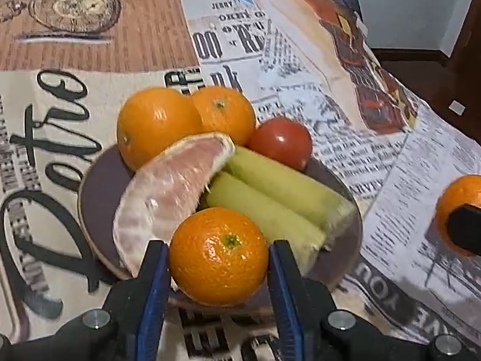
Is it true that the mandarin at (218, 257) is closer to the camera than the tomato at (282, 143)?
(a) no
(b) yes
b
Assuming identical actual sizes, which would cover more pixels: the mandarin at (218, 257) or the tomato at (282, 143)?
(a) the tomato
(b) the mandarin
b
